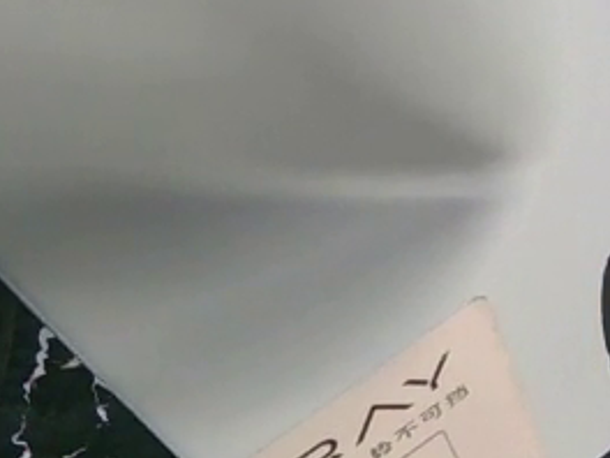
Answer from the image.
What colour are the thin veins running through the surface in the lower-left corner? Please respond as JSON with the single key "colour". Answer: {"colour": "white"}
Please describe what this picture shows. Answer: The picture shows a close view of a blurred, pale grey-white surface with a pinkish-beige label bearing dark lettering and Chinese characters at the bottom, a dark marble-like surface with white veins in the lower-left corner, and part of a dark shape at the right edge.
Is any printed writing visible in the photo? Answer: Yes, printed writing is visible.
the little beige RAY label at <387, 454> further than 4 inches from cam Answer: Yes
